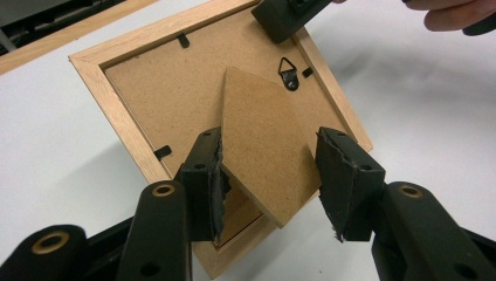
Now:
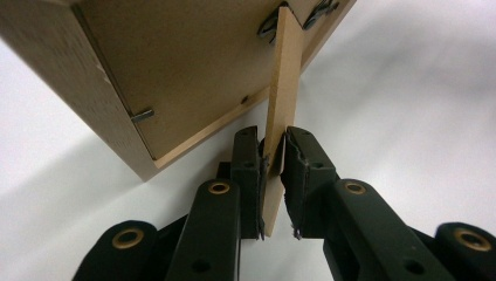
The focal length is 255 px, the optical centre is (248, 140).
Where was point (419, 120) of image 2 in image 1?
[416, 170]
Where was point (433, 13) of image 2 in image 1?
[425, 66]
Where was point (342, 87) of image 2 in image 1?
hidden
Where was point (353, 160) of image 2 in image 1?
hidden
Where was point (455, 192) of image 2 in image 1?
hidden
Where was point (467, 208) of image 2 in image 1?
hidden
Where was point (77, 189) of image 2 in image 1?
hidden
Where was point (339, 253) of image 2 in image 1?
on the gripper
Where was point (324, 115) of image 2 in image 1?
hidden
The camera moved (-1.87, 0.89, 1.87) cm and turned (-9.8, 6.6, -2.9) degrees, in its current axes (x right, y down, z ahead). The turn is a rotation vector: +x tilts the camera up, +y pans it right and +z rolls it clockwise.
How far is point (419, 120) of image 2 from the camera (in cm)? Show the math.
Match in image 1: (416, 170)
Lens distortion: small
Without the rotation = (416, 170) rotated by (9.8, -6.6, 2.9) degrees = (375, 133)
Parallax in x = 375 - 419 = -44 px
Pixels from centre = 375 - 248 = 127 px
Depth = (focal length * move right - pixels from centre * move ahead) / parallax = (255 * (-1.87) - 127 * 1.87) / (-44) = (-476.85 - 237.49) / (-44) = -714.34 / (-44) = 16.2 cm
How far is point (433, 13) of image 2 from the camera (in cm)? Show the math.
Match in image 1: (425, 66)
Lens distortion: small
Without the rotation = (425, 66) rotated by (9.8, -6.6, 2.9) degrees = (398, 32)
Parallax in x = 398 - 433 = -35 px
Pixels from centre = 398 - 248 = 150 px
Depth = (focal length * move right - pixels from centre * move ahead) / parallax = (255 * (-1.87) - 150 * 1.87) / (-35) = (-476.85 - 280.5) / (-35) = -757.35 / (-35) = 21.6 cm
